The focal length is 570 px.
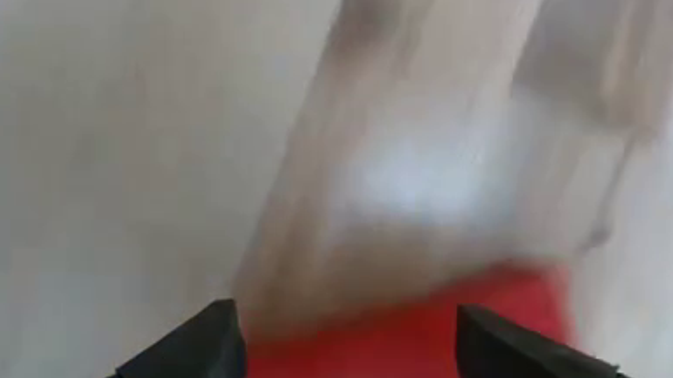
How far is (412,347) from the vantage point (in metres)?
0.128

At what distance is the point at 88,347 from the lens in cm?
12.6

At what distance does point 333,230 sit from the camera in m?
0.131

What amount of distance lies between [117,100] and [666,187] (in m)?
0.129

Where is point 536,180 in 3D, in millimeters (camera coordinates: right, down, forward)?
(46, -2, 136)

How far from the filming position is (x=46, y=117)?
0.406 ft

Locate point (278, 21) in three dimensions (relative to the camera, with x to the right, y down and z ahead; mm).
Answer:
(-13, -37, 129)

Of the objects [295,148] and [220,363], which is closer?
[220,363]

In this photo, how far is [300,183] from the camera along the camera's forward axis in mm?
130

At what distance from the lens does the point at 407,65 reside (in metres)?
0.132

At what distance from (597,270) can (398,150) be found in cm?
5.6

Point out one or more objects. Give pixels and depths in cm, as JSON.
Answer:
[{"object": "block", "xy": [403, 361], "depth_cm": 12.7}]

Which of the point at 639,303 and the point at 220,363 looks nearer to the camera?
the point at 220,363

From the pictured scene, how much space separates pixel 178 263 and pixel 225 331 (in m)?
0.042

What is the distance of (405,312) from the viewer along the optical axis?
0.436 ft

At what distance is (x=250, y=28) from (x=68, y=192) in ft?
0.180

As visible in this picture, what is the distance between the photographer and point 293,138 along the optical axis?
0.426ft

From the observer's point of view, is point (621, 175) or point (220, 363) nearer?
point (220, 363)
